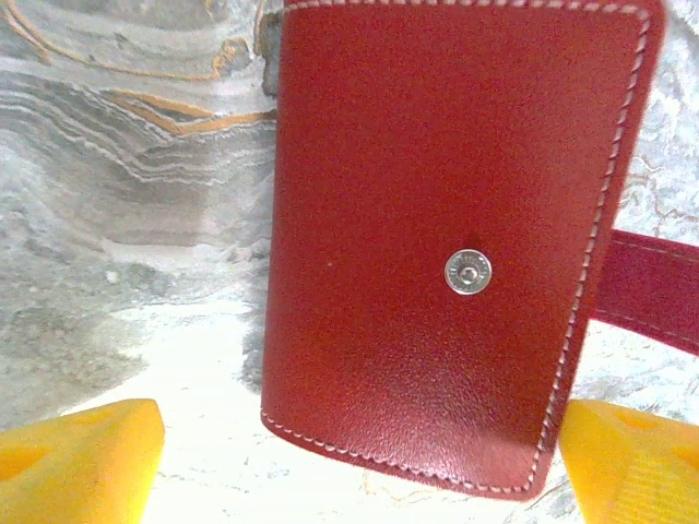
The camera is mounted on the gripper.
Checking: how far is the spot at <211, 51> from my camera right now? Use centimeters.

9.5 centimeters

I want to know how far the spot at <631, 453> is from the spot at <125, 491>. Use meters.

0.091 meters

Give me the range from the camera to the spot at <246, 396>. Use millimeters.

122 millimeters

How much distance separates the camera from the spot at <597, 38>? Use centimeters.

7.2 centimeters

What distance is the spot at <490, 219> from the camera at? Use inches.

3.2 inches

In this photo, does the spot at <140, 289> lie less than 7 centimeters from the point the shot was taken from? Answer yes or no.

no

